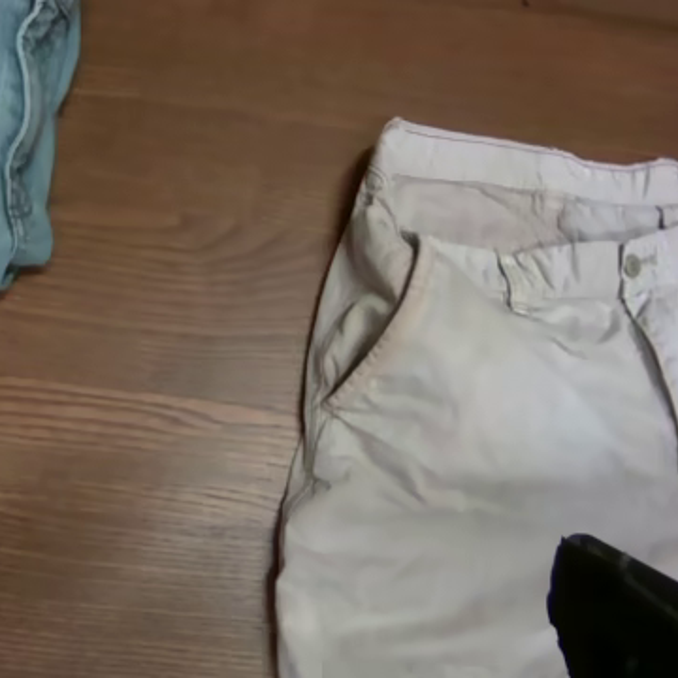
Input: Measured only along the gripper's pointing direction, how far away from the fingertips is the slit pocket? Roughly is fine. Don't use digits.
Output: Twenty-three centimetres.
Input: How far ahead of the fingertips, along the gripper's axis, is the fly button? Roughly is fine. Don't use digits.
Output: Thirty-four centimetres.
Input: how far left-right is the slit pocket relative to the hand
Roughly is fine. Don't use digits.
Output: Right six centimetres.
Input: What's the left-right separation from the fingertips to the fly button? Roughly is fine. Don't use digits.
Output: Right twenty-six centimetres.
